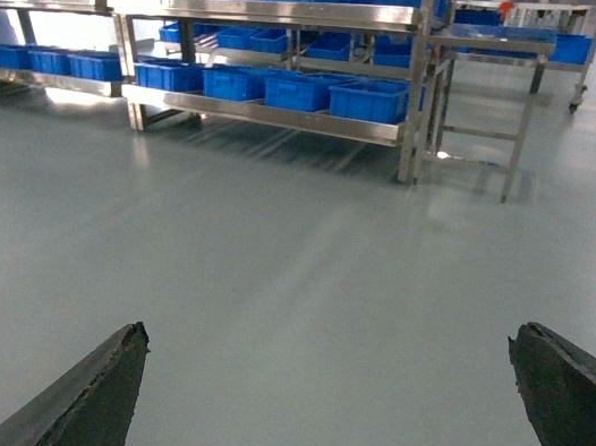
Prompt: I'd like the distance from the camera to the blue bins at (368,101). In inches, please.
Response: 91.3

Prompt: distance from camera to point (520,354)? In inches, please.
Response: 3.9

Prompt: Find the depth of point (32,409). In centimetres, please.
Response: 6.9

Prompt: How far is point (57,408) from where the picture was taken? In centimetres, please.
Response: 7.1

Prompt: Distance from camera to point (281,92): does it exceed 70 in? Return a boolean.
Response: true

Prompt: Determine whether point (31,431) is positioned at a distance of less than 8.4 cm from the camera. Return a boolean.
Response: true

